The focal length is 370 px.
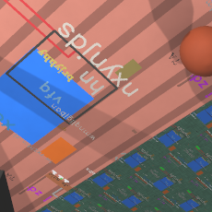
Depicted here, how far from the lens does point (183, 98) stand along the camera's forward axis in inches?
21.99

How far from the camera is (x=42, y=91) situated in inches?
22.77

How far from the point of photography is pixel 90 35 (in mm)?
511

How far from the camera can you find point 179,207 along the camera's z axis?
1711 millimetres

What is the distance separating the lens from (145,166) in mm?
1574

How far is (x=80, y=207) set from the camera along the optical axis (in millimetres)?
1773

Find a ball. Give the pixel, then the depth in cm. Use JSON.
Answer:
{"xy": [205, 51], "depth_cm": 43.7}
